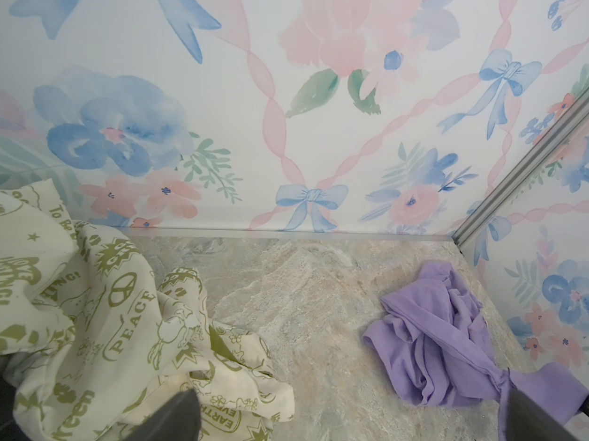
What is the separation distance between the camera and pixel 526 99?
0.551m

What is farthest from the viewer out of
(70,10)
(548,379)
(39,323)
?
(548,379)

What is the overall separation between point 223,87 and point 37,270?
0.266 meters

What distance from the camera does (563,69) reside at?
0.519m

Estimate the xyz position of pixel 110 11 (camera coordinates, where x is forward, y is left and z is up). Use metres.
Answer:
(0.347, 0.173, 0.191)

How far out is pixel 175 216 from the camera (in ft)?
1.791

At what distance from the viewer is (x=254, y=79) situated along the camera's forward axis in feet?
1.384

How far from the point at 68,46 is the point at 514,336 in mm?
869

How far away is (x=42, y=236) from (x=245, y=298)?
0.256 metres

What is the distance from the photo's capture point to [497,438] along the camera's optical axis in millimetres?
463

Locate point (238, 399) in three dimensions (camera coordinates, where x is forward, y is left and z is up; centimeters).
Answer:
(31.8, 5.1, -16.4)

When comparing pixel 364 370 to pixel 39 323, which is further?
pixel 364 370

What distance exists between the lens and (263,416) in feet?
1.103

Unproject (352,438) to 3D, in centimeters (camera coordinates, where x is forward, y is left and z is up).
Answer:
(40.7, -8.0, -27.3)

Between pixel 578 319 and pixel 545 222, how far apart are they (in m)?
0.209

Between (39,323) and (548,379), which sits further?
(548,379)

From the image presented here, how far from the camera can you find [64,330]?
273 millimetres

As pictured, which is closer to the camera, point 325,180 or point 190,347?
point 190,347

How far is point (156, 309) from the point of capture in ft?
0.874

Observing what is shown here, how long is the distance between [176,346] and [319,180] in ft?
1.226

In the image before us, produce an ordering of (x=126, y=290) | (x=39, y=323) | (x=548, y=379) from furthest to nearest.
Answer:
(x=548, y=379), (x=126, y=290), (x=39, y=323)

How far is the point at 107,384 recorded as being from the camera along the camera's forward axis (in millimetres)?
240

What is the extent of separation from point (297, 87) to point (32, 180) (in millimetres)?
344
